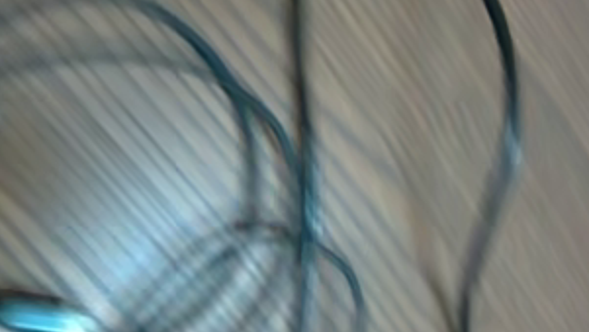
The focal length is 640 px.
Which one is less deep in the scene, point (343, 325) or point (90, 2)? point (90, 2)
Point (458, 227) — depth in cm? 29.7 cm
Range to point (6, 325) in cm? 20.3 cm
Can you measure point (458, 227) to point (184, 161) in cm? 13.2 cm
How much distance separates the camera from point (184, 161) in cm? 23.3 cm
For this image, is point (419, 319) less than 50 cm away from the camera? Reply YES or NO. YES
